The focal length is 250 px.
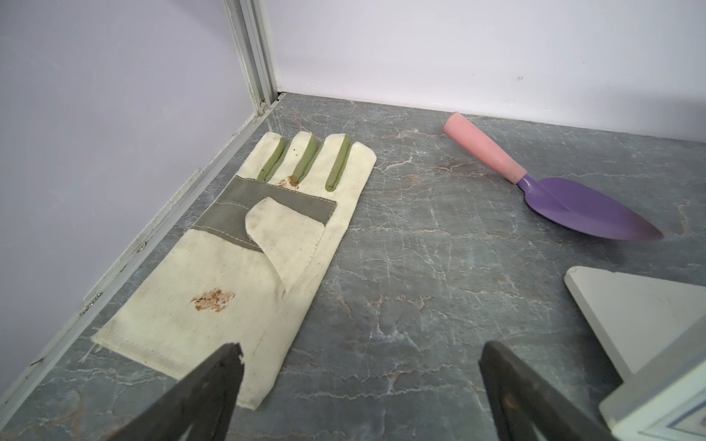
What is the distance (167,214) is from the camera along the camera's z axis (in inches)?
11.20

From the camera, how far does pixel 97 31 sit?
216mm

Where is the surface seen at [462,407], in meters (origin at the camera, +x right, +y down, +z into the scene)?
(0.064, 0.108, 0.150)

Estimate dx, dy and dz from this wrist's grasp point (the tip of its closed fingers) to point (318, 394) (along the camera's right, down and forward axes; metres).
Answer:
(-0.023, 0.052, 0.059)

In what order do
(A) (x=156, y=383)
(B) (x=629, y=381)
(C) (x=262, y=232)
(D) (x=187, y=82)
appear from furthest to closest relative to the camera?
(D) (x=187, y=82), (C) (x=262, y=232), (A) (x=156, y=383), (B) (x=629, y=381)

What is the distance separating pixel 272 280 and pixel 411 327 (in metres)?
0.111

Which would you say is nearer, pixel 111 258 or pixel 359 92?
pixel 111 258

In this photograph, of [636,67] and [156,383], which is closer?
[156,383]

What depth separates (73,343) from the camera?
17.1cm

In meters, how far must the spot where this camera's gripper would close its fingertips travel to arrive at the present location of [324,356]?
0.084

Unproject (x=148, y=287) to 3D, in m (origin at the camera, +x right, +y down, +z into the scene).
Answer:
(-0.162, 0.051, 0.192)

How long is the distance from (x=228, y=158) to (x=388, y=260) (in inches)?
8.93

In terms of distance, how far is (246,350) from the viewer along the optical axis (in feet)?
0.538

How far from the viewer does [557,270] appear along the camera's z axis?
0.209 m

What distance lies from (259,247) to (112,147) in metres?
0.175

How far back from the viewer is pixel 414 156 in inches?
12.00

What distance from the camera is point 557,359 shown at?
16.7cm

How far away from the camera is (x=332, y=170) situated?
0.269 m

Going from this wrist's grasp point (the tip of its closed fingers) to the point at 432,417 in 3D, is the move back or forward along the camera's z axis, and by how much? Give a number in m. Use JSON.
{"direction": "forward", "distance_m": 0.052}

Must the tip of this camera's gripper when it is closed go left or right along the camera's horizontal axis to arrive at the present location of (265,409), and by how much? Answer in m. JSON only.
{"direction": "left", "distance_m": 0.054}

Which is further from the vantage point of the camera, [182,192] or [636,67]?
[636,67]

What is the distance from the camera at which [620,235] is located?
218mm

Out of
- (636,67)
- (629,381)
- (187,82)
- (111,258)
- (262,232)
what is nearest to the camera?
(629,381)

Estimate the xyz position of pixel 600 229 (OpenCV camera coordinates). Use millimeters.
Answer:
(223, 10, 226)

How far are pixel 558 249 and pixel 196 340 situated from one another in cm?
30.0

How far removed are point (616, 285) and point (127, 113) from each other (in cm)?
45.6

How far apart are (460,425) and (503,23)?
1.382 ft
